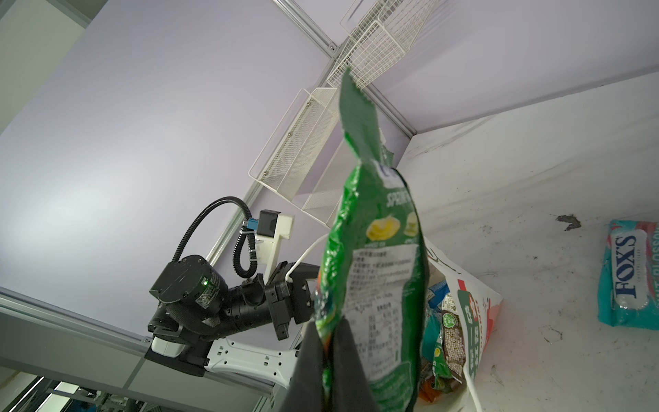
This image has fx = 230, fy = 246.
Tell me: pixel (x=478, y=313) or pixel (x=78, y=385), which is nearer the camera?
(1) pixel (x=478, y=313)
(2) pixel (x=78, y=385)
1
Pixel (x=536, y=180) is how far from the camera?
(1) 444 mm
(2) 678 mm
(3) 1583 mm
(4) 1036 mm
1
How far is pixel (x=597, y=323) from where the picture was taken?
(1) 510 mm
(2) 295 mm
2
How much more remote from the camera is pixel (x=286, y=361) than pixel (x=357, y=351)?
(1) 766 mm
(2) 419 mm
2
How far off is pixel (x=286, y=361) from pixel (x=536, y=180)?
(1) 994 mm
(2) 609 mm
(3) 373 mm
2
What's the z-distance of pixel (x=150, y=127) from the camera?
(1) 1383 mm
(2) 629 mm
2
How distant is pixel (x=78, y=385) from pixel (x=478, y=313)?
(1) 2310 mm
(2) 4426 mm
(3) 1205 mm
3
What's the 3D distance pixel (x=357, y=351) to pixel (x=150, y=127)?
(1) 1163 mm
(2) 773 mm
2
